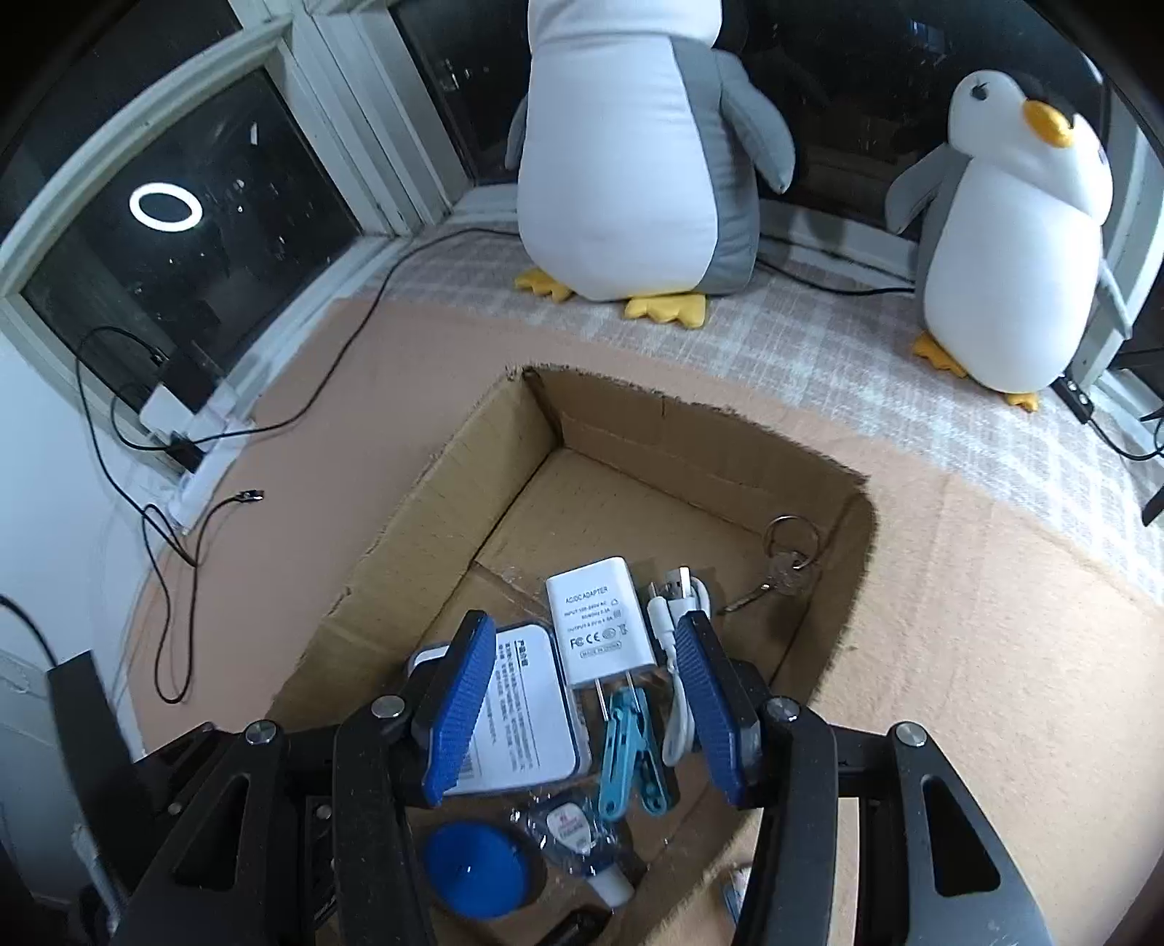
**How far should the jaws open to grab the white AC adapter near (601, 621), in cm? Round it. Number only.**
4

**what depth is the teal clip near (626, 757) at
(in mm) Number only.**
149

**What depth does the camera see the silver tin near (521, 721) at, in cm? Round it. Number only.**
16

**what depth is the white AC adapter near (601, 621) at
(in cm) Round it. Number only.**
17

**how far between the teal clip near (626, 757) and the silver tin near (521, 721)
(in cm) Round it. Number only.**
4

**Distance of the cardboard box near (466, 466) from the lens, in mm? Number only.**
202

